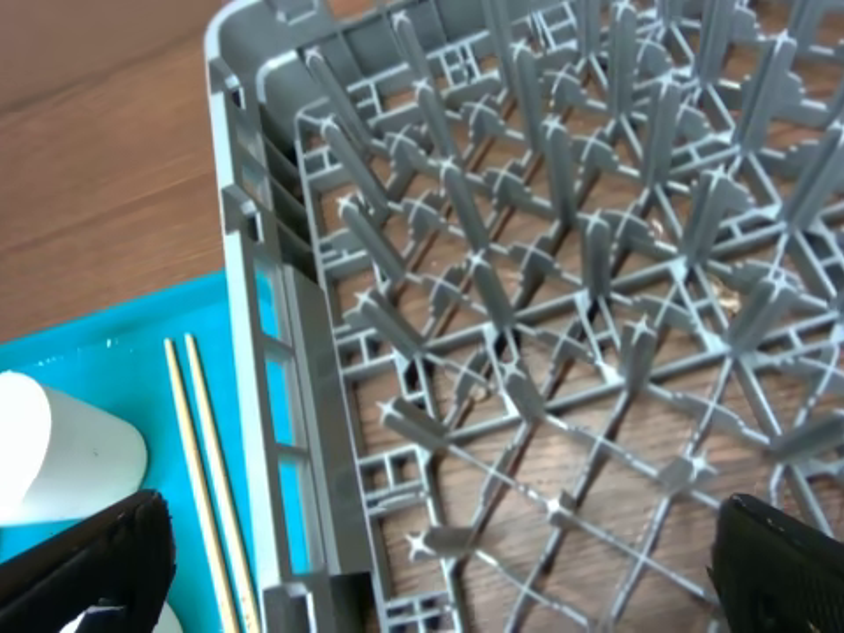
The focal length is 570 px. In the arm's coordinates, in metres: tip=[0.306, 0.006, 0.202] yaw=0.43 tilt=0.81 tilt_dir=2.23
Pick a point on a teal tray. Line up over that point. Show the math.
Teal tray: pixel (97, 357)
Going straight down, the gripper lands at: (541, 526)
Gap right in the picture ~ -0.306 m
Gap up in the picture ~ 0.110 m
Picture right, in the arm's axes = (cos(yaw), sin(yaw)) = (cos(0.43), sin(0.43)) = (0.909, 0.417)
Picture up, in the arm's axes = (-sin(yaw), cos(yaw)) = (-0.417, 0.909)
Move = gap right * picture right + gap up * picture up = -0.306 * (0.909, 0.417) + 0.110 * (-0.417, 0.909) = (-0.324, -0.028) m
Goal = tip + move = (0.306, 0.006) + (-0.324, -0.028) = (-0.018, -0.022) m
Length of the move = sqrt((-0.324)**2 + (-0.028)**2) = 0.325 m
Lined up before moving (within 0.02 m)? 0.325 >= 0.02, so no
